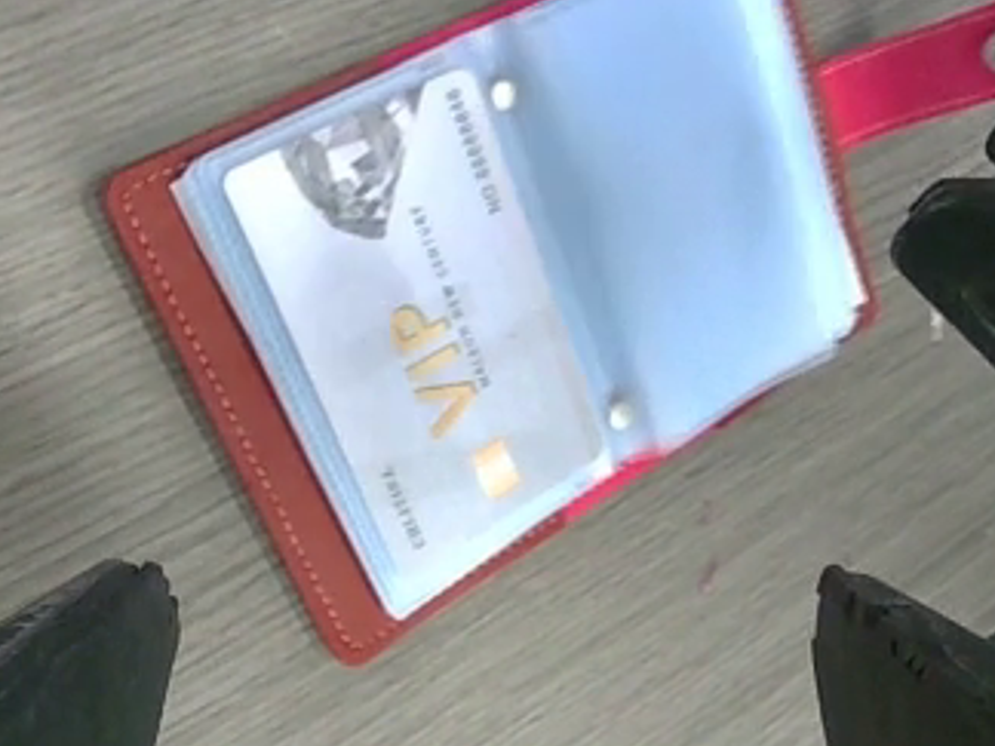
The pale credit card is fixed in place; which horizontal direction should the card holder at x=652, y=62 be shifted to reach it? left
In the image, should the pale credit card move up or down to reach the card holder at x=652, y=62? up
